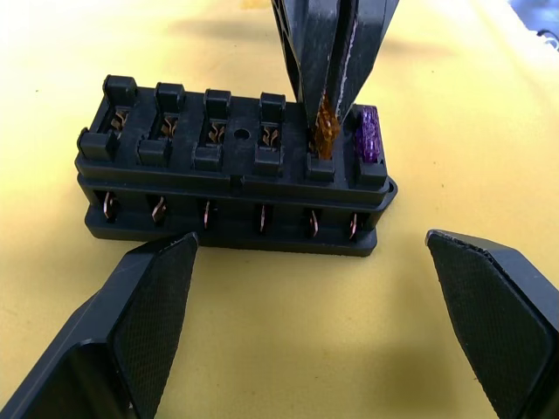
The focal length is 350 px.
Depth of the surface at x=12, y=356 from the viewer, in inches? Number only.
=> 3.5
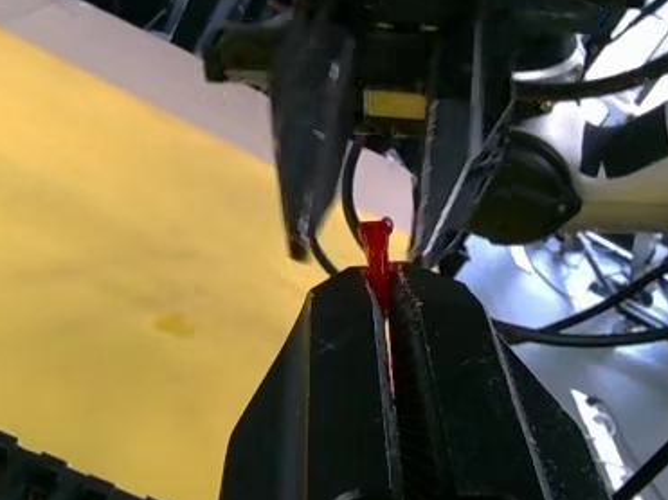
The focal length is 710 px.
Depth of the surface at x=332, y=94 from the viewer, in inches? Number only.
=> 6.1
